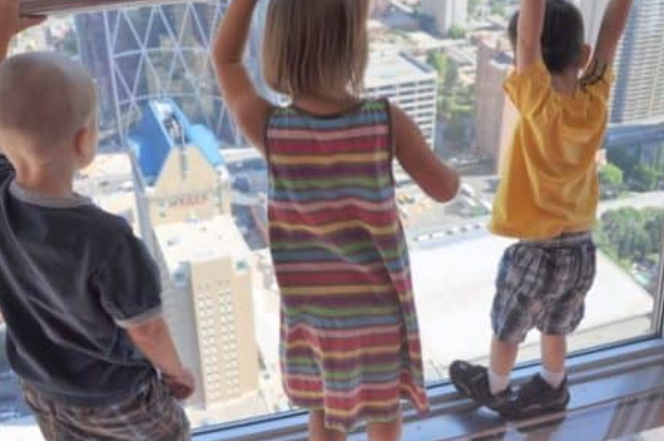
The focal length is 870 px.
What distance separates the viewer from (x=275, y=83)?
1.38 m

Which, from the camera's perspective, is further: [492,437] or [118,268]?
[492,437]

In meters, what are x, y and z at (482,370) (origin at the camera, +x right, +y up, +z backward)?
(0.38, -0.38, -2.23)

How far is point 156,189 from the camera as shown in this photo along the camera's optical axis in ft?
6.41

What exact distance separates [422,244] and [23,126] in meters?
1.23

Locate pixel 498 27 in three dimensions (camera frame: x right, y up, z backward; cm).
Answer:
(39, 45, -207)

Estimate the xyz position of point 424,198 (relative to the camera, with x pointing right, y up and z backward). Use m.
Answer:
(0.22, 0.05, -2.11)

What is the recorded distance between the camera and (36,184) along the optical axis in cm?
126

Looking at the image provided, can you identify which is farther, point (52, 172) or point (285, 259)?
point (285, 259)

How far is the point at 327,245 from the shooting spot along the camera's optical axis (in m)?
1.47

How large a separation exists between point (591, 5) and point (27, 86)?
1403mm

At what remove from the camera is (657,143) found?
2306 millimetres

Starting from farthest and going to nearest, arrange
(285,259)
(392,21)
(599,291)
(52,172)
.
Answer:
1. (599,291)
2. (392,21)
3. (285,259)
4. (52,172)

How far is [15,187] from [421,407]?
0.82 meters

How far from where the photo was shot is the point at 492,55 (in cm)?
206

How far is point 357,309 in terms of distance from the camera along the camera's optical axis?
4.92ft

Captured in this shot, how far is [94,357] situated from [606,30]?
1156mm

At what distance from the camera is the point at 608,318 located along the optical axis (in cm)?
248

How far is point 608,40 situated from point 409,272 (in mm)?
643

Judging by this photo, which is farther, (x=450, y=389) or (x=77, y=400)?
(x=450, y=389)

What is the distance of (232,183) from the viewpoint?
78.3 inches

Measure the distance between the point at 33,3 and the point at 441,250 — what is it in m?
1.21

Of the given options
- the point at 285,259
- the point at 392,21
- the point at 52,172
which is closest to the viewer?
the point at 52,172
